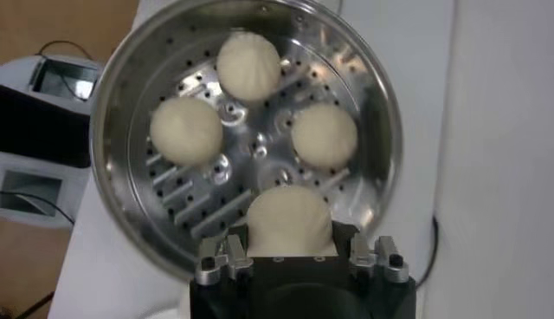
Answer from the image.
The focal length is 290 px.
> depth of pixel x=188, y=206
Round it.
approximately 0.32 m
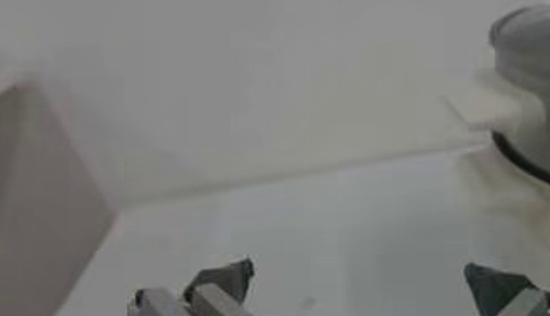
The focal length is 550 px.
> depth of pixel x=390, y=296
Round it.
approximately 0.47 m
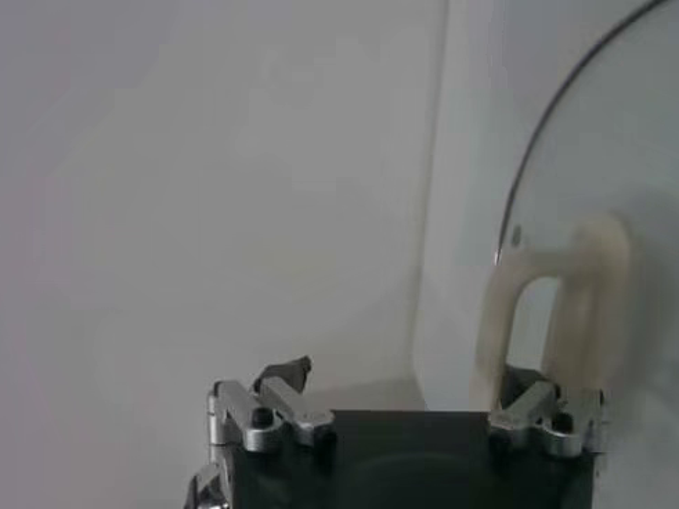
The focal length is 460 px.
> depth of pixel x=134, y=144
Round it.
approximately 0.49 m
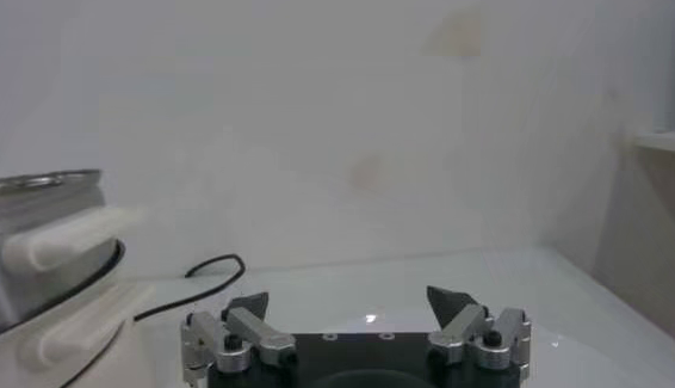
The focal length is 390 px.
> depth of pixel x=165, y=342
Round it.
approximately 0.47 m
